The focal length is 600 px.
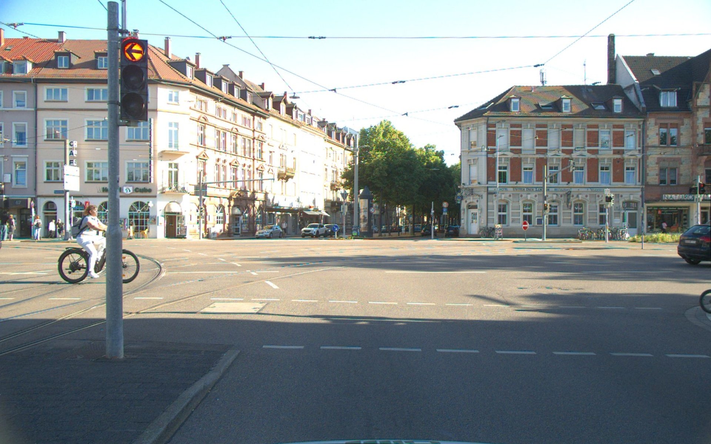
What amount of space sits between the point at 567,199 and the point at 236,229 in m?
36.6

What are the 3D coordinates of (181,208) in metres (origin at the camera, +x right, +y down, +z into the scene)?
(-17.34, -0.91, 57.65)

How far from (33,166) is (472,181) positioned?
42.5 m

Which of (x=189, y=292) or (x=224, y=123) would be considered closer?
(x=189, y=292)

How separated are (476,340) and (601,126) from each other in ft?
184

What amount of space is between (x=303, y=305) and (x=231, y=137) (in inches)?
2371

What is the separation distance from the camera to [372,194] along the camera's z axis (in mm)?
73572

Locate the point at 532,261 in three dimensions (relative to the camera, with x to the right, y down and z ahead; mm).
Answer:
(6069, 1448, 21156)

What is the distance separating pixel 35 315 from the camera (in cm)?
889

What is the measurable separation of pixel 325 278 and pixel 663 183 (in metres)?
53.3

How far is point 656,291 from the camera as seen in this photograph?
1300 centimetres

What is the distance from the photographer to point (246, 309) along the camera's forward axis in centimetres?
953

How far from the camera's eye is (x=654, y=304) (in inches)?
441

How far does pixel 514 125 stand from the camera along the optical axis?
58.0 meters

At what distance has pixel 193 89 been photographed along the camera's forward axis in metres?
58.9

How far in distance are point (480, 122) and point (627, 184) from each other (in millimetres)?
15320

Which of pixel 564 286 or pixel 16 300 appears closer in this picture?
pixel 16 300

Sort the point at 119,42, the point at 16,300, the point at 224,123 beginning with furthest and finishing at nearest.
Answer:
the point at 224,123
the point at 16,300
the point at 119,42

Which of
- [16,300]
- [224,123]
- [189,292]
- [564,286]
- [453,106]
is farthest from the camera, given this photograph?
[224,123]

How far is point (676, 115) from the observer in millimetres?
58229

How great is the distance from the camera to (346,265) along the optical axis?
1866 cm

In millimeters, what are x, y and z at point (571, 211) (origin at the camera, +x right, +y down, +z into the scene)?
(20358, -630, 58029)
